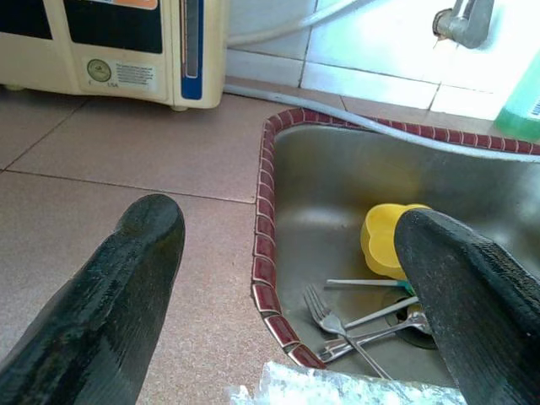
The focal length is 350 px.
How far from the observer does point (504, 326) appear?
0.061 m

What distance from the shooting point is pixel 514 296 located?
61 mm

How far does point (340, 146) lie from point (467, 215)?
0.752 feet

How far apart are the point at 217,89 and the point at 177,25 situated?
67 mm

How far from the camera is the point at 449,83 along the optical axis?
0.478 metres

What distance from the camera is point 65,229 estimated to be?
0.690ft

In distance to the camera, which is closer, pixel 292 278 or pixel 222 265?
pixel 222 265

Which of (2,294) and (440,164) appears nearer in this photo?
(2,294)

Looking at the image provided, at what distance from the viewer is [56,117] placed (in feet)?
1.020

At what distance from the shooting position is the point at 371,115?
447 mm

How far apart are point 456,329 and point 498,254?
0.062ft

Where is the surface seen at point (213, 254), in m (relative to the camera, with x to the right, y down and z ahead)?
(-0.037, 0.034, 0.216)

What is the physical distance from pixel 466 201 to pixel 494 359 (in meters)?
0.477

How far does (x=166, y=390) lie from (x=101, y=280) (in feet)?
0.362

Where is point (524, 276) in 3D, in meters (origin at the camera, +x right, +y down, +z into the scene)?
(0.049, 0.015, 0.065)

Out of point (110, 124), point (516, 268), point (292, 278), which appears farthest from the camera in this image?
point (292, 278)

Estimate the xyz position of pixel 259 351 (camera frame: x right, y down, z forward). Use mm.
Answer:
(-6, 76, 170)

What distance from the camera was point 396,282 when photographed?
0.419 metres

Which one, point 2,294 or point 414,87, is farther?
point 414,87

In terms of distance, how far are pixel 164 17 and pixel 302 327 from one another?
32.0 centimetres

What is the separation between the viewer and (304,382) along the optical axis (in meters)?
0.116

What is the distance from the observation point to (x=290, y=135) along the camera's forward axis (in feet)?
1.311

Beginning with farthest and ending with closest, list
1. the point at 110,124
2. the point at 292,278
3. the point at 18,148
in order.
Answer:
1. the point at 292,278
2. the point at 110,124
3. the point at 18,148
